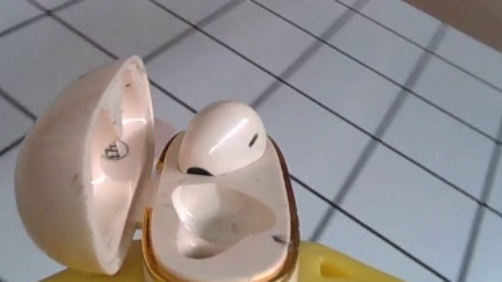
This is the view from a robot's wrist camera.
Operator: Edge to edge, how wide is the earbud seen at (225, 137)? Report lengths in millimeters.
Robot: 15 mm
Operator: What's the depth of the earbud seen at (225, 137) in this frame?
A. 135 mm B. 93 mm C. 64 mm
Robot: B
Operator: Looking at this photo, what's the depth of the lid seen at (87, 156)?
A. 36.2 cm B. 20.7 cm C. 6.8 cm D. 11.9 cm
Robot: C
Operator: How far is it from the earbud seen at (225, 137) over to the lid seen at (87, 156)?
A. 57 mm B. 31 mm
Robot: B
